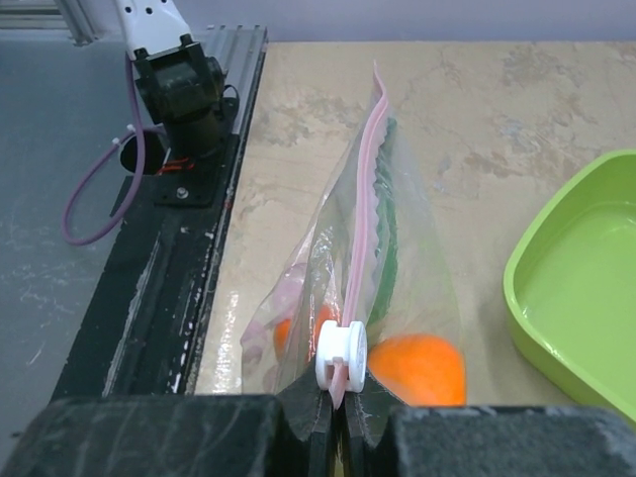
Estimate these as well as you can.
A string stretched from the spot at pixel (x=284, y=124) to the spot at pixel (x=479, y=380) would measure 41.4 cm.
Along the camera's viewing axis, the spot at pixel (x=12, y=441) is 38.5 cm out.
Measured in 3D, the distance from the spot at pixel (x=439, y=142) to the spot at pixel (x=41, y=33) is 70.1 cm.
